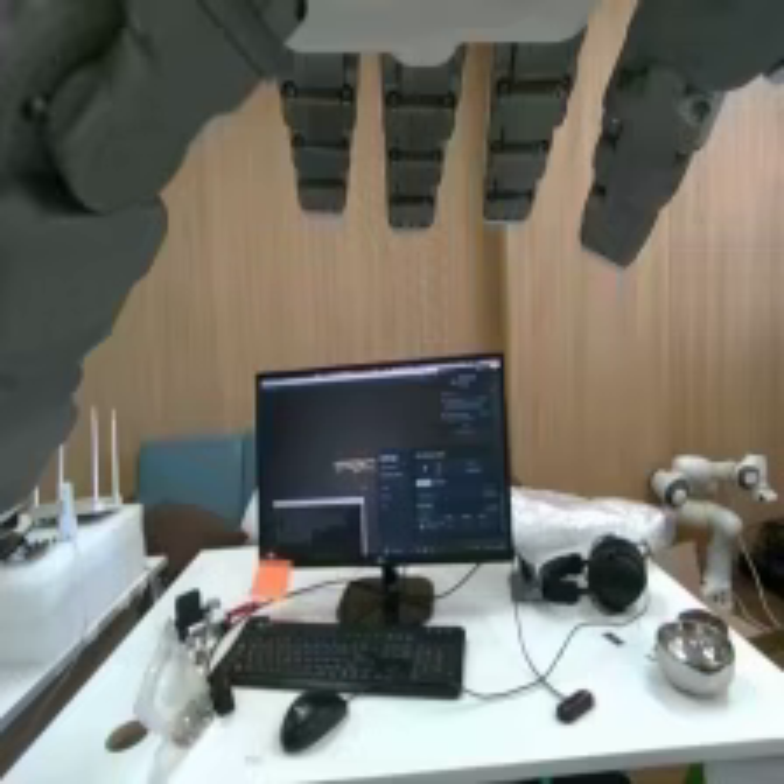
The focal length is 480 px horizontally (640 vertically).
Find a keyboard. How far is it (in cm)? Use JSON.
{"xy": [302, 656], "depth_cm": 87.7}
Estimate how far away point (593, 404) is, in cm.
256.7
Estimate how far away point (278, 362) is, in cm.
273.7
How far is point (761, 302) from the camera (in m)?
2.695
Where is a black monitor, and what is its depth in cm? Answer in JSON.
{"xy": [386, 467], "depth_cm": 102.3}
